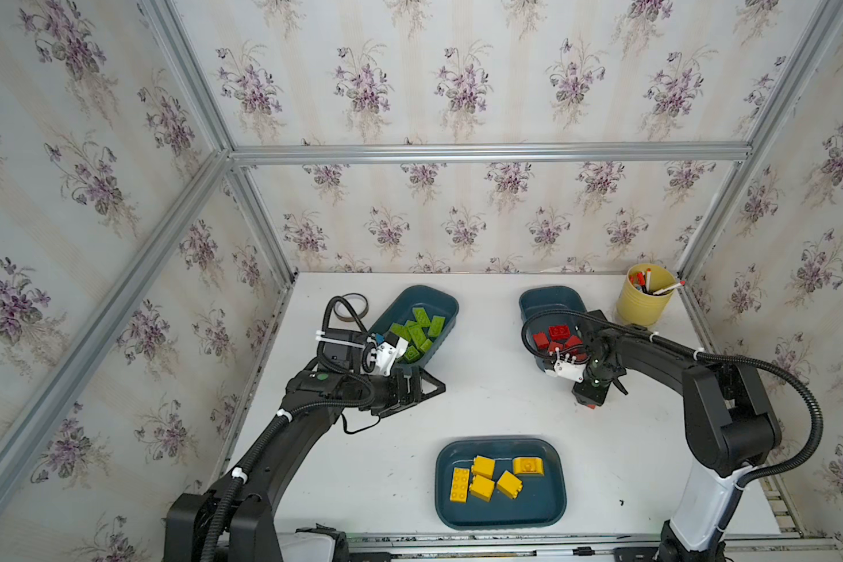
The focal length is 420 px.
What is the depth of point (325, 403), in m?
0.566
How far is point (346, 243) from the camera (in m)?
1.196
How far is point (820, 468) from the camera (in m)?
0.824
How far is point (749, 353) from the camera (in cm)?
104.1
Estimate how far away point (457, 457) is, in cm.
85.0
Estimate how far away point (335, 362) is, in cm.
65.8
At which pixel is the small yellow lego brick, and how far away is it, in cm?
(482, 487), 82.2 cm
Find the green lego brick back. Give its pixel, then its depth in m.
(420, 314), 1.122 m
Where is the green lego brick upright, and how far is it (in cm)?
(434, 328), 109.5 cm
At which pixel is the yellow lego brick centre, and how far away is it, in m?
(483, 465), 0.851 m
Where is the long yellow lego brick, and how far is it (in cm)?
(460, 478), 84.7 cm
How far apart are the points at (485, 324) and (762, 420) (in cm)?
68.1
